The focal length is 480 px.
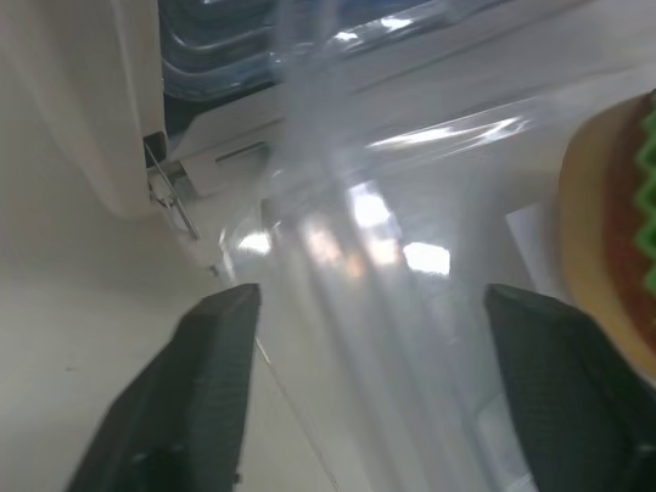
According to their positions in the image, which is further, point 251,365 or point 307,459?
point 307,459

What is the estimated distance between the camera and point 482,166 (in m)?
0.17

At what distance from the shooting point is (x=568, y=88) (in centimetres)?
18.5

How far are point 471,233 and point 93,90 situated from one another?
0.422ft

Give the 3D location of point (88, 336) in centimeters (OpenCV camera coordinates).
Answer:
(-7.0, 2.7, 14.1)

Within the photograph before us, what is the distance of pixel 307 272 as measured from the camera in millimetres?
156

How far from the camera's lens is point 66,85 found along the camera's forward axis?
7.8 centimetres

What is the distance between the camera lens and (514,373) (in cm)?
8.9

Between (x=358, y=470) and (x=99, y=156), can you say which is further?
(x=358, y=470)

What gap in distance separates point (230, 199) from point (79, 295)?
0.05 meters

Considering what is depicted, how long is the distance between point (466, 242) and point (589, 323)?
0.322 ft

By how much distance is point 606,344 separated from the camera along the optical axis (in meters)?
0.07

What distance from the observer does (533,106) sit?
182mm

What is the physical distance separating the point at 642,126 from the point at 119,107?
0.439ft

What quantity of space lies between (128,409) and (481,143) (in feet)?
0.50

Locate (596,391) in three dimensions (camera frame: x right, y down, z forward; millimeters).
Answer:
(36, 19, 62)

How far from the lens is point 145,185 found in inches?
5.13

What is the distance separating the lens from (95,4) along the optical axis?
6.5cm

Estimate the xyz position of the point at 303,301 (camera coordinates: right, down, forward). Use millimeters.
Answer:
(-8, 18, 155)

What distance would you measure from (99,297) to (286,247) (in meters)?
0.06

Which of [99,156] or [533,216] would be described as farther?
[533,216]
